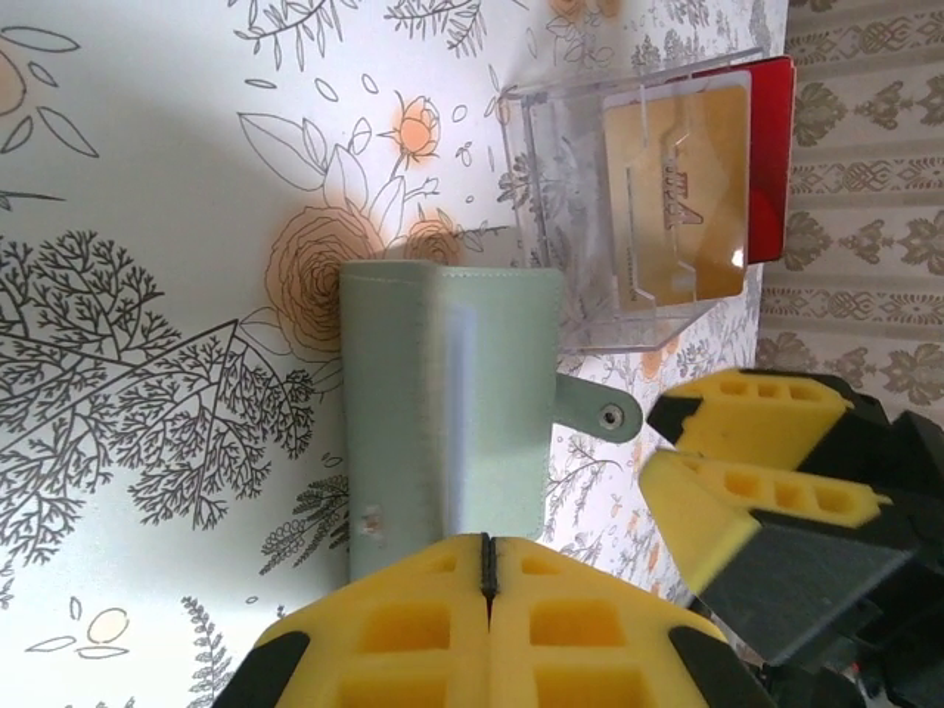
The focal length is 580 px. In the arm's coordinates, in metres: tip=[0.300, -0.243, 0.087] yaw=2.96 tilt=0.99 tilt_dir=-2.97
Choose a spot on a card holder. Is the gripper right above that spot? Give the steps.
Card holder: at (429, 413)
Spot straight below the gripper: (234, 476)
Offset right in the picture: about 0.038 m
Offset up in the picture: about 0.011 m
Picture right, in the arm's axes = (cos(yaw), sin(yaw)) = (cos(2.96), sin(2.96)) = (-0.984, 0.181)
Picture up, in the arm's axes = (-sin(yaw), cos(yaw)) = (-0.181, -0.984)
Move = offset right * picture right + offset up * picture up = 0.038 * (-0.984, 0.181) + 0.011 * (-0.181, -0.984) = (-0.039, -0.004) m
Goal = tip + move = (0.300, -0.243) + (-0.039, -0.004) = (0.261, -0.247) m
Length of the move = sqrt((-0.039)^2 + (-0.004)^2) = 0.039 m
Lined up (within 0.02 m)? 0.039 >= 0.02, so no
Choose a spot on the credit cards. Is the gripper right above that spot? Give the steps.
Credit cards: at (680, 192)
Spot straight below the gripper: (234, 476)
Offset right in the picture: about 0.171 m
Offset up in the picture: about 0.076 m
Picture right, in the arm's axes = (cos(yaw), sin(yaw)) = (cos(2.96), sin(2.96)) = (-0.984, 0.181)
Picture up, in the arm's axes = (-sin(yaw), cos(yaw)) = (-0.181, -0.984)
Move = offset right * picture right + offset up * picture up = 0.171 * (-0.984, 0.181) + 0.076 * (-0.181, -0.984) = (-0.182, -0.044) m
Goal = tip + move = (0.300, -0.243) + (-0.182, -0.044) = (0.118, -0.287) m
Length of the move = sqrt((-0.182)^2 + (-0.044)^2) = 0.187 m
Lined up (within 0.02 m)? 0.187 >= 0.02, so no
